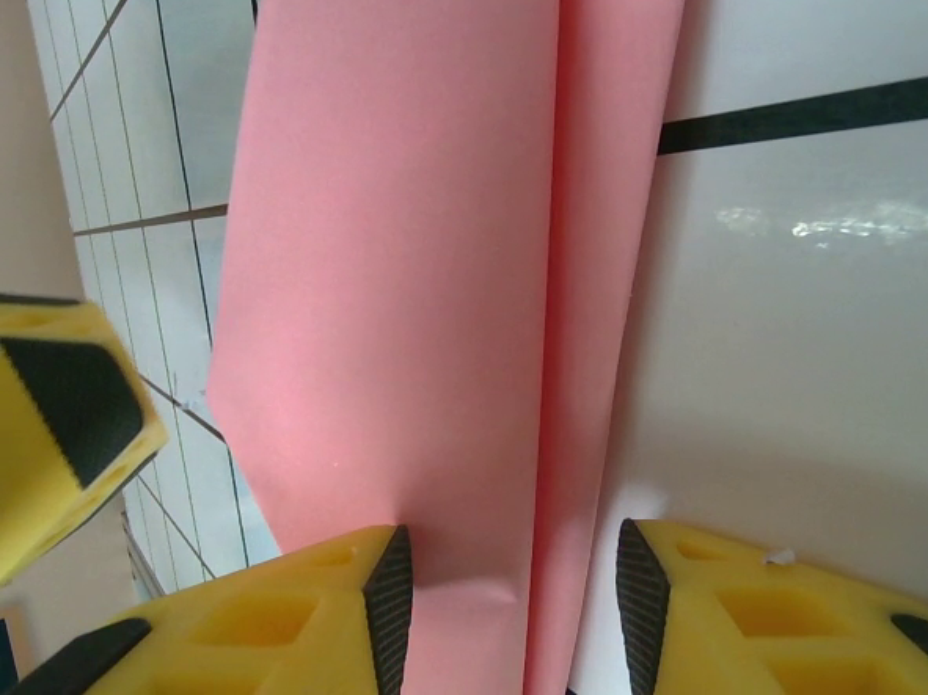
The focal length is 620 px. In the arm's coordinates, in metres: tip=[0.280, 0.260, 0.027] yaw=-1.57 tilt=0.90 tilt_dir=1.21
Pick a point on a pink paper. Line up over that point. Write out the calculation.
Pink paper: at (379, 358)
Going straight down, the gripper lands at: (571, 527)
Gap right in the image ≈ -0.022 m
Gap up in the image ≈ 0.027 m
Image right, in the arm's axes = (cos(yaw), sin(yaw)) = (cos(-1.57), sin(-1.57)) = (0.001, -1.000)
Image up, in the arm's axes = (-sin(yaw), cos(yaw)) = (1.000, 0.001)
Move = gap right · image right + gap up · image up = -0.022 · (0.001, -1.000) + 0.027 · (1.000, 0.001) = (0.027, 0.022) m
Goal = tip + move = (0.280, 0.260) + (0.027, 0.022) = (0.307, 0.282) m
Distance to move = √(0.027² + 0.022²) = 0.035 m
Lined up to begin with (within 0.02 m)? 0.035 ≥ 0.02, so no
